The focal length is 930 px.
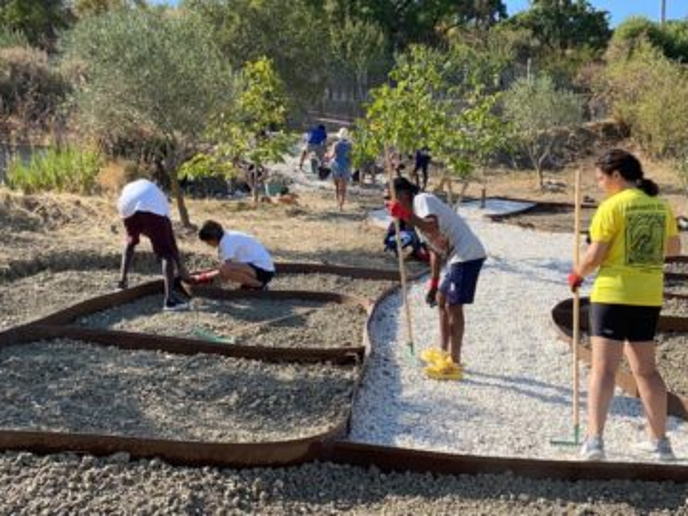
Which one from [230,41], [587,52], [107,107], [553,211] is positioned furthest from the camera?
[587,52]

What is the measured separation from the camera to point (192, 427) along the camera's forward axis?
5024mm

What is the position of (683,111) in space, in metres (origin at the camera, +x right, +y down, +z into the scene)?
(7.48, -3.22, 20.21)

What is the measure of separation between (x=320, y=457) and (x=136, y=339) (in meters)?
2.23

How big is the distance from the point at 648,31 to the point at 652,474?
35513 mm

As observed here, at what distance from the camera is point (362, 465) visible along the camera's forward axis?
4.54 meters

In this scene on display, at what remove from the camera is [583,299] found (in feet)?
27.5

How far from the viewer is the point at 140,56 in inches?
423

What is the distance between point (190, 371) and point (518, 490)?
94.8 inches

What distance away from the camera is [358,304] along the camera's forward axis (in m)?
7.87

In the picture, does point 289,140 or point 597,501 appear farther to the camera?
point 289,140

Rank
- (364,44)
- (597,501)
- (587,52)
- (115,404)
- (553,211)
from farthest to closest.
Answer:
(587,52) → (364,44) → (553,211) → (115,404) → (597,501)

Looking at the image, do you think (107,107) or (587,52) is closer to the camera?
(107,107)

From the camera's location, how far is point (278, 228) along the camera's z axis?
40.4 feet

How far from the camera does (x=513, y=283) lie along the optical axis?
9.09 metres

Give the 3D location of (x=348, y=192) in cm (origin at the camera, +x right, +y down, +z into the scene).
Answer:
(9, -127, 1790)

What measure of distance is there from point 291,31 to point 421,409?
20.5 meters

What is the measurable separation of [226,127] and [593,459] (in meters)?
8.96

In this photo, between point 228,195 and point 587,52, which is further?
point 587,52

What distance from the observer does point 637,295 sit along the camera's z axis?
430 cm

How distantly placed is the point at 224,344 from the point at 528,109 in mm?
16495

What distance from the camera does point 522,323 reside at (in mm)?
7515

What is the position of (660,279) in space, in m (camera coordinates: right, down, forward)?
(1.50, 0.10, 4.34)
